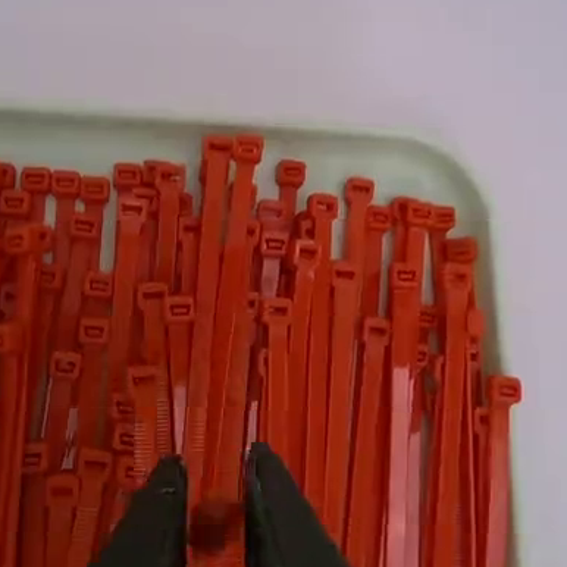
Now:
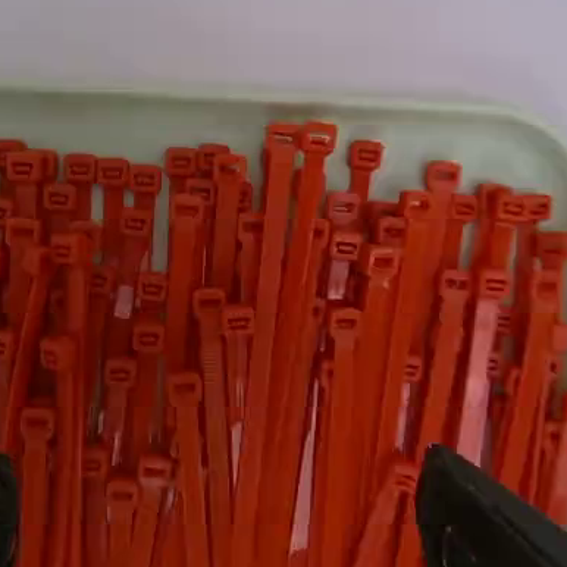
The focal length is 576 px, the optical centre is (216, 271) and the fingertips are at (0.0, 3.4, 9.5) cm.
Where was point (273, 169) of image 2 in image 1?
[209, 177]
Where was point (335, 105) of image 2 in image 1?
[263, 127]
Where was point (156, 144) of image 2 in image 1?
[105, 162]
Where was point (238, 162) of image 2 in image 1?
[178, 172]
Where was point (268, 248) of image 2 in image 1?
[205, 246]
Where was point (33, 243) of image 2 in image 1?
out of view
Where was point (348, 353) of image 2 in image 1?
[282, 339]
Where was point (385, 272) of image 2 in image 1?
[310, 263]
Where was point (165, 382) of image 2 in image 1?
[109, 373]
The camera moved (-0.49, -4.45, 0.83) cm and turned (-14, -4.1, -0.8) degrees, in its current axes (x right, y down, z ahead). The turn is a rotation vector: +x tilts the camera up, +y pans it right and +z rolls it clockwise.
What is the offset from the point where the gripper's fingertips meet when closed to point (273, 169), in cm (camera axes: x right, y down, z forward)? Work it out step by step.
In image 1: (209, 177)
Lens distortion: small
With the camera's turn undone = (209, 177) rotated by (14, 4.1, 0.8) degrees = (254, 23)
Shift in y = 23 - 169 = -146 px
Pixels from centre = 23 - 271 = -248 px
Depth = (focal length × move down - pixels from centre × move ahead) / shift = (576 × (-4.45) - (-248) × 0.83) / (-146) = (-2563.2 - (-205.84)) / (-146) = -2357.36 / (-146) = 16.1 cm
Right of the camera = (x - centre x) × depth / focal length = (273 - 216) × 16.1 / 576 = 1.6 cm
Down from the camera = (y - centre y) × depth / focal length = (169 - 271) × 16.1 / 576 = -2.9 cm
From the fingertips = (right, down, depth) - fingertips = (1.6, -2.9, 16.1) - (0.0, 3.4, 9.5) = (1.6, -6.3, 6.6) cm
Between the fingers? no
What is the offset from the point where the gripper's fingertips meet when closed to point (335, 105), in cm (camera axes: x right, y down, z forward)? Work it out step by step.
In image 1: (263, 127)
Lens distortion: small
With the camera's turn undone = (263, 127) rotated by (14, 4.1, 0.8) degrees = (315, -37)
Shift in y = -37 - 105 = -142 px
Pixels from centre = -37 - 271 = -308 px
Depth = (focal length × move down - pixels from centre × move ahead) / shift = (576 × (-4.45) - (-308) × 0.83) / (-142) = (-2563.2 - (-255.64)) / (-142) = -2307.56 / (-142) = 16.3 cm
Right of the camera = (x - centre x) × depth / focal length = (335 - 216) × 16.3 / 576 = 3.4 cm
Down from the camera = (y - centre y) × depth / focal length = (105 - 271) × 16.3 / 576 = -4.7 cm
From the fingertips = (right, down, depth) - fingertips = (3.4, -4.7, 16.3) - (0.0, 3.4, 9.5) = (3.4, -8.1, 6.8) cm
Between the fingers? no
